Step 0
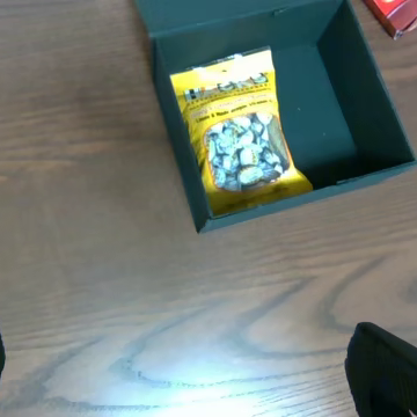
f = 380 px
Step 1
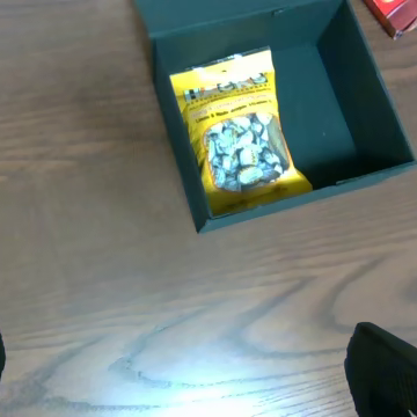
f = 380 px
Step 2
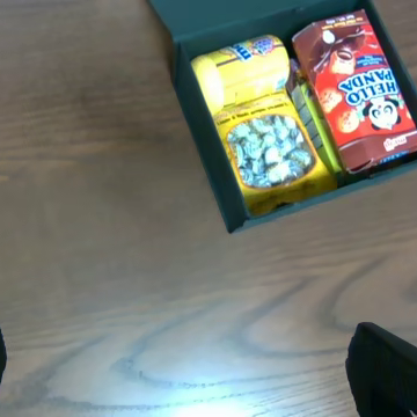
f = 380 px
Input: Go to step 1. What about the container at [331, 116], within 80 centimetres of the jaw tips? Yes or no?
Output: Yes.
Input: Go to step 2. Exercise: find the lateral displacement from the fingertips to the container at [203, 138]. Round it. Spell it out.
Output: Right: three centimetres.
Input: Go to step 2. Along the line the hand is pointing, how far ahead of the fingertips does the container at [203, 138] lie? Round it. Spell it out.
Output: Thirty centimetres.
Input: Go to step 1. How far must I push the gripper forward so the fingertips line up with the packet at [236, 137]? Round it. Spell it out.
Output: Thirty centimetres.
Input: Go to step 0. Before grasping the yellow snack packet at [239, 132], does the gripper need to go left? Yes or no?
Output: No.
